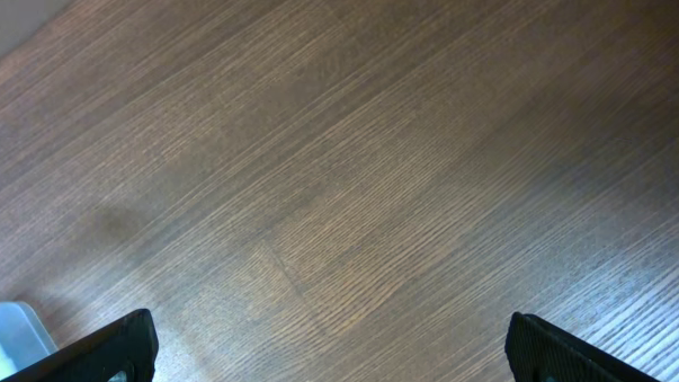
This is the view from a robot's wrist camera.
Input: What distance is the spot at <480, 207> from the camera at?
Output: It's 29.6 cm away.
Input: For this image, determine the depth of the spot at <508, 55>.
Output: It's about 30.9 cm away.
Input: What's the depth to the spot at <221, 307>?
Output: The depth is 29.9 cm.
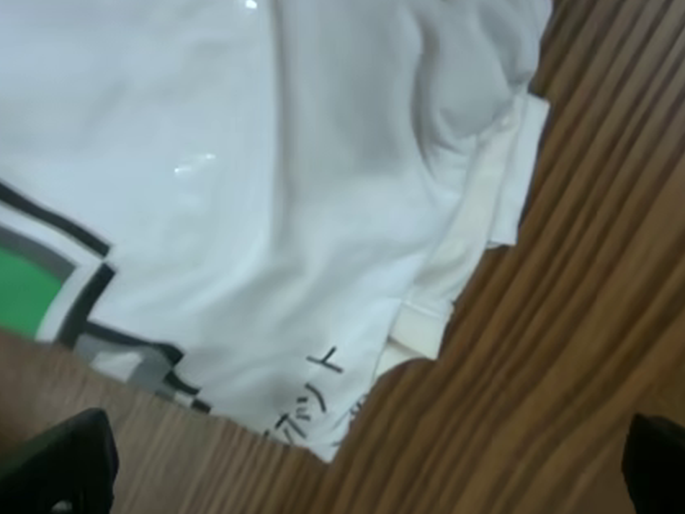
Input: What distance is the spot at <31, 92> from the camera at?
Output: It's 15.5 cm away.
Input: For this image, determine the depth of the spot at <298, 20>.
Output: It's about 15.0 cm away.
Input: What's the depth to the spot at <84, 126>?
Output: The depth is 15.8 cm.
